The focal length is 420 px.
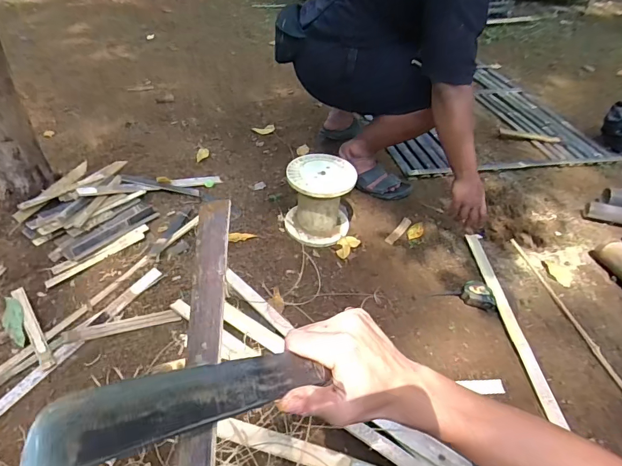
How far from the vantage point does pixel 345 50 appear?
1.208 meters

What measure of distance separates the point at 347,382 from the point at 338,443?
1.855ft

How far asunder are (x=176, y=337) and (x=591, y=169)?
1.770 metres

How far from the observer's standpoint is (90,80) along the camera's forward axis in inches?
87.90

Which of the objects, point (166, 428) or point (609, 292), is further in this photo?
point (609, 292)

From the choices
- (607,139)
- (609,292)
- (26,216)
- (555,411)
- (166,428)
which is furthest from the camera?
(607,139)

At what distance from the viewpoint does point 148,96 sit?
2101 millimetres

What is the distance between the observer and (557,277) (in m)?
1.281

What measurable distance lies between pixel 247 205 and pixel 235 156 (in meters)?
0.353

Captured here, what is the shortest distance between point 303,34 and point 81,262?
2.915ft

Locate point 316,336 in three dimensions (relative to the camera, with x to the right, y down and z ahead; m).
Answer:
(0.004, 0.086, 0.352)

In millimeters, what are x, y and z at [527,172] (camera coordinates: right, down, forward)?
(861, -241, 1727)

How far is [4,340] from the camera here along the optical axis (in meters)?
0.911

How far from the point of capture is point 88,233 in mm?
1084

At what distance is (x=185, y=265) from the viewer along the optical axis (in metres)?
1.085

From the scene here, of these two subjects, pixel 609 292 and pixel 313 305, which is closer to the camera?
pixel 313 305

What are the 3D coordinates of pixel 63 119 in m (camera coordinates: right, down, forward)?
(-1.134, -0.521, 1.881)

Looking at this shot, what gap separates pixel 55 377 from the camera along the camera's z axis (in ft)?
2.798

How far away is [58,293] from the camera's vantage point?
3.242 ft

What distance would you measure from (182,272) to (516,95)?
210.1 centimetres

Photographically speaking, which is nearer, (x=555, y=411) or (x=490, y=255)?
(x=555, y=411)

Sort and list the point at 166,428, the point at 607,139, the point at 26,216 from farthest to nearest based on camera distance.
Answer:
the point at 607,139 → the point at 26,216 → the point at 166,428

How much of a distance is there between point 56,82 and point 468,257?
2198 mm
